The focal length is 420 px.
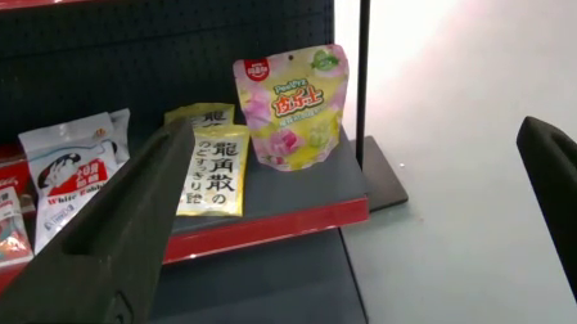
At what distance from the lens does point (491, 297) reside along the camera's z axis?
42.85 inches

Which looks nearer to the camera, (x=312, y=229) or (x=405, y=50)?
(x=312, y=229)

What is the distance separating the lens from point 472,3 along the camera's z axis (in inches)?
78.35

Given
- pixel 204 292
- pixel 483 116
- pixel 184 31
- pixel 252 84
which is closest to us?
pixel 252 84

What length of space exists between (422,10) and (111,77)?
1630 mm

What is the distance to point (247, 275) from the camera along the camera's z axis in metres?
1.07

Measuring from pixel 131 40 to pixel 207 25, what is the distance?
135mm

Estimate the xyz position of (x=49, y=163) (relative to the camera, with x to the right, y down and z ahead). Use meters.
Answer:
(-0.390, 0.003, 0.719)

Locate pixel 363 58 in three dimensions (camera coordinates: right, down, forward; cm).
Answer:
(18.6, -25.7, 102.6)

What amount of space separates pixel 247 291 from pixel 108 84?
1.880 ft

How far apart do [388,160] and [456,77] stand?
555 mm

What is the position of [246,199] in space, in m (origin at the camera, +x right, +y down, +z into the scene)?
(-0.068, 0.062, 0.696)

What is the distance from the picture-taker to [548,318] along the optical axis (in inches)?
41.23

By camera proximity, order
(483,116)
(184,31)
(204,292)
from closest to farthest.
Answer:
(184,31), (204,292), (483,116)

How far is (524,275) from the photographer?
112.0 centimetres

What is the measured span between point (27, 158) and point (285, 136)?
0.43m

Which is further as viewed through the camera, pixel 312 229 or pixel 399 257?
pixel 399 257

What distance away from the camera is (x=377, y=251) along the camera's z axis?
1187 millimetres

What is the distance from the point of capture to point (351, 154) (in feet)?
2.50

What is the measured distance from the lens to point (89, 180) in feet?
2.29

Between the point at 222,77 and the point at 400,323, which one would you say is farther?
the point at 400,323

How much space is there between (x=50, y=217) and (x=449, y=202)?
1.05 metres

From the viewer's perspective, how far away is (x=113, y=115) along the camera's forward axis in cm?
82.3
